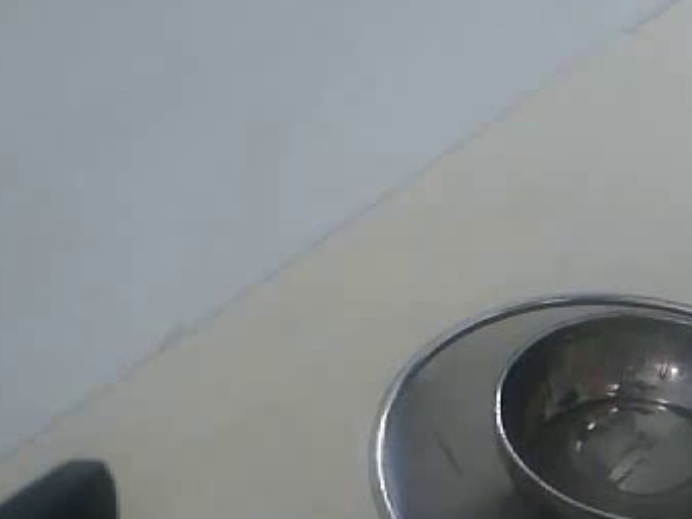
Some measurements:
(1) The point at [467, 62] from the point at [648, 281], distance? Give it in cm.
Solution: 24 cm
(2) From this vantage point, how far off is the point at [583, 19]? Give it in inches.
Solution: 35 in
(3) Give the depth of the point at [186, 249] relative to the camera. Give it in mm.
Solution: 622 mm
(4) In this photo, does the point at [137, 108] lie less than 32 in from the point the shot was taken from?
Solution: yes
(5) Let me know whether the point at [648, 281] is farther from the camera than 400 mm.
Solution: yes
